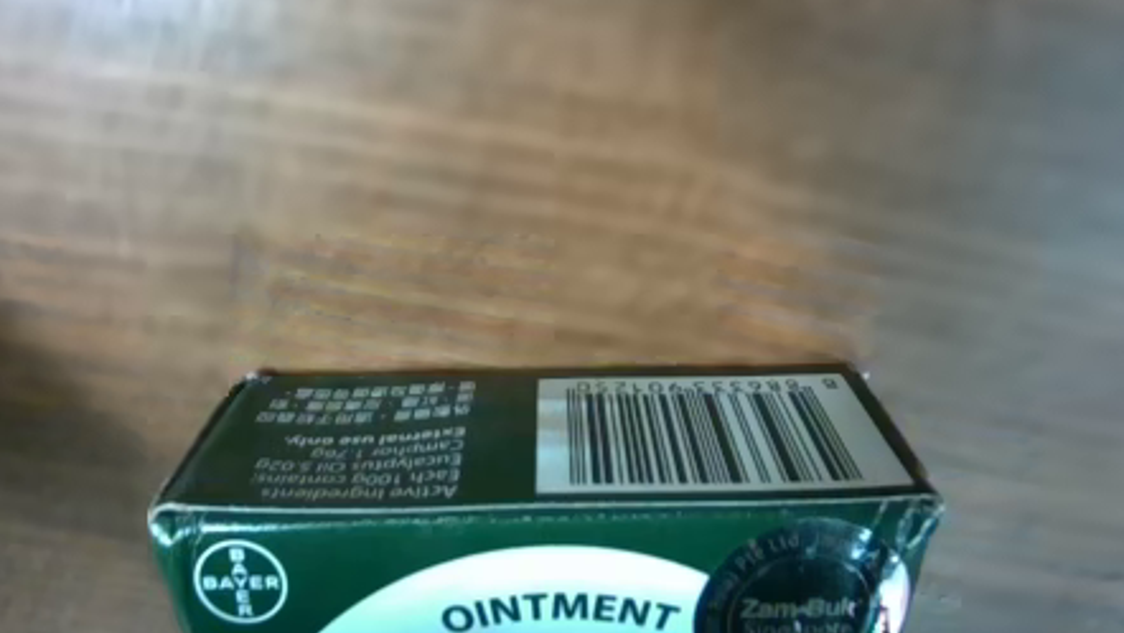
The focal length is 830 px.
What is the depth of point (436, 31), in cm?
7.5
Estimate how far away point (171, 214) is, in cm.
8.3
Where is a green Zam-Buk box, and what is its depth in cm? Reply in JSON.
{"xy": [540, 580], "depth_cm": 6.8}
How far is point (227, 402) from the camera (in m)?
0.085
